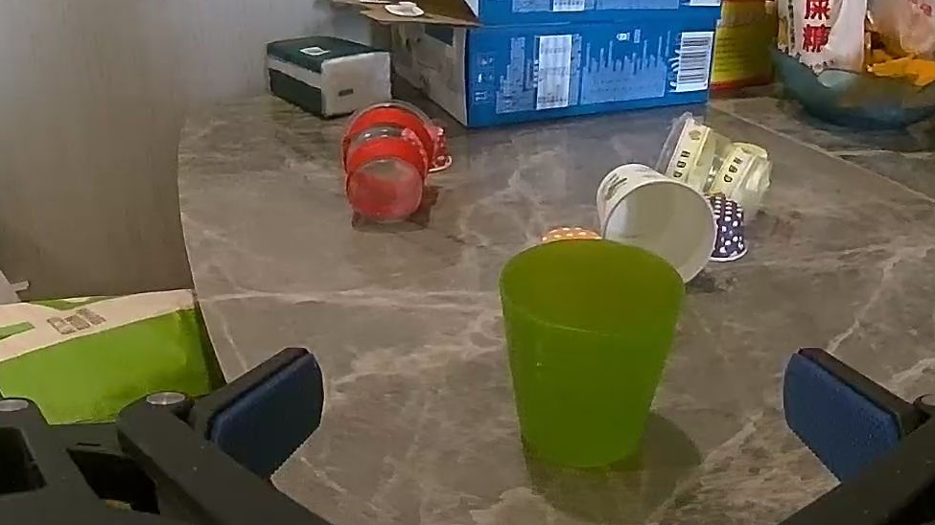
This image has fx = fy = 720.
If the picture were mirrored top-to-bottom, would the white paper cup near x=655, y=214 then sit nearer the top edge than the green plastic cup near x=618, y=348?
Answer: no
Using a heat-style depth colormap where near is light and far is dark, would the green plastic cup near x=618, y=348 or the white paper cup near x=655, y=214 be the darker patch? Answer the green plastic cup near x=618, y=348 or the white paper cup near x=655, y=214.
Answer: the white paper cup
